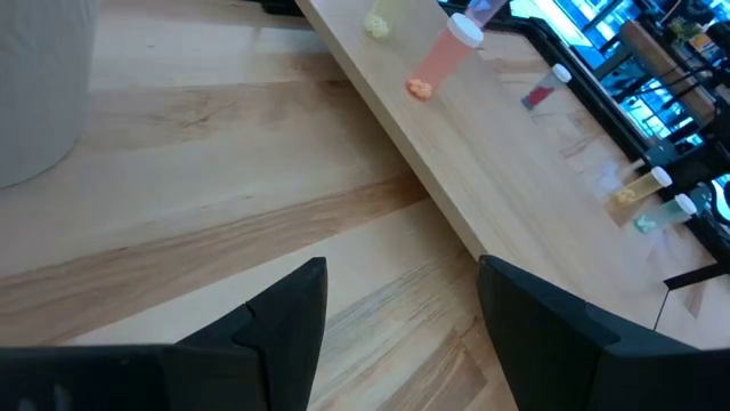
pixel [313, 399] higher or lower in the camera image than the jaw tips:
lower
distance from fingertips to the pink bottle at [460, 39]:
203 millimeters
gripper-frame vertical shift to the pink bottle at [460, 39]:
79 millimeters up
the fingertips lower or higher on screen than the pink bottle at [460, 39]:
lower
